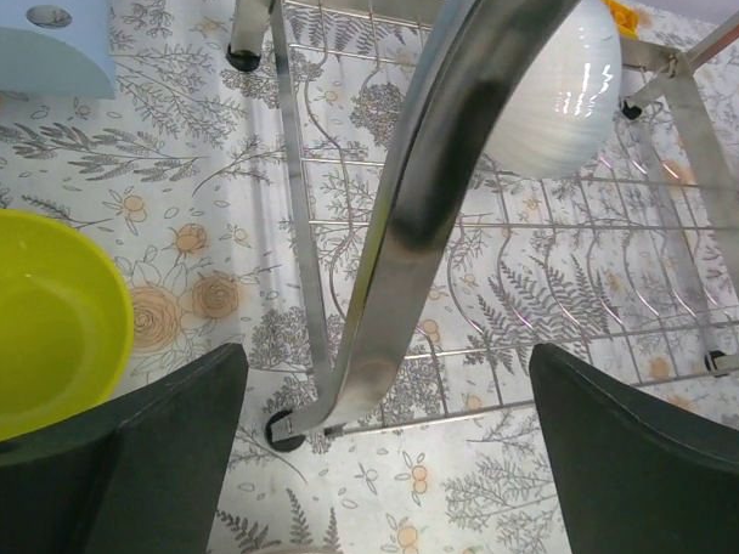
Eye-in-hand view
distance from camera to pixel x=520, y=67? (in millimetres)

~99 millimetres

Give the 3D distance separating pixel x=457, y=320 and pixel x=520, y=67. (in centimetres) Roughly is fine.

~28 centimetres

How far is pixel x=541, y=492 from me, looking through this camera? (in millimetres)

~345 millimetres

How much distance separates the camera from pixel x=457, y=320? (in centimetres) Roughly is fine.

~37 centimetres

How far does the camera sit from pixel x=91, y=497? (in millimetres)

~75 millimetres

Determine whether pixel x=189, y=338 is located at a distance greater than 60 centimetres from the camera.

no

